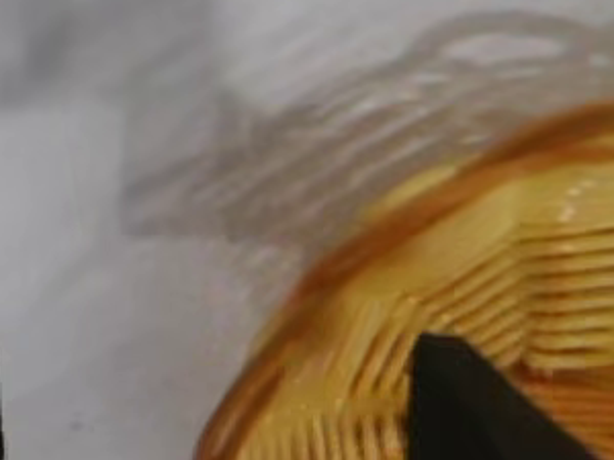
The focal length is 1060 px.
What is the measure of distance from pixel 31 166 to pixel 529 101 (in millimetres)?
85

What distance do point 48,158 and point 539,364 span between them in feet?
0.308

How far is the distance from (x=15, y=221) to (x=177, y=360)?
0.039m

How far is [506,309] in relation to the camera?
7.52 inches

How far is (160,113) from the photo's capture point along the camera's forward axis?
0.177 meters

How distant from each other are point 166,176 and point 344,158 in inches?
1.22

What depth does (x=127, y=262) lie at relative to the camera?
185 millimetres

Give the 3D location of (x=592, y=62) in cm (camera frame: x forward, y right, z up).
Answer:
(18.3, 4.8, 2.8)

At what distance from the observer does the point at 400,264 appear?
18.6cm

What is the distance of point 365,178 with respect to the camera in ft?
0.609

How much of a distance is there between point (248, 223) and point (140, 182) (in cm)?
2.1

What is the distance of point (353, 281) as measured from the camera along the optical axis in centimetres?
18.7

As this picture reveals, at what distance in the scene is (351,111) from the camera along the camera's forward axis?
7.16 inches

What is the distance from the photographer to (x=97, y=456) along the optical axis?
19.4 centimetres

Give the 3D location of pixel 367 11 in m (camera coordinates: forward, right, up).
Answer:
(0.175, 0.010, 0.036)

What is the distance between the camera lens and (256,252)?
0.188 m

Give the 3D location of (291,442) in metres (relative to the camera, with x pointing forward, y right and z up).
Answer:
(0.196, -0.003, -0.039)

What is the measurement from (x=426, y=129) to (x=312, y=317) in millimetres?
39
